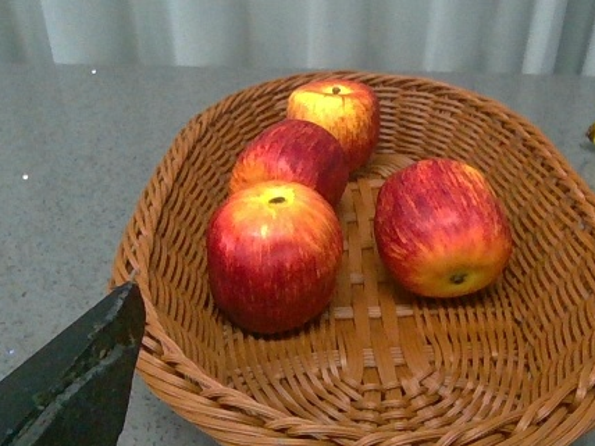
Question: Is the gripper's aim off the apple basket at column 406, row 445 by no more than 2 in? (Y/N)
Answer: N

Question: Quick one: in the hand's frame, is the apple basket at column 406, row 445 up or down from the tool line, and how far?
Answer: down 3.4 in

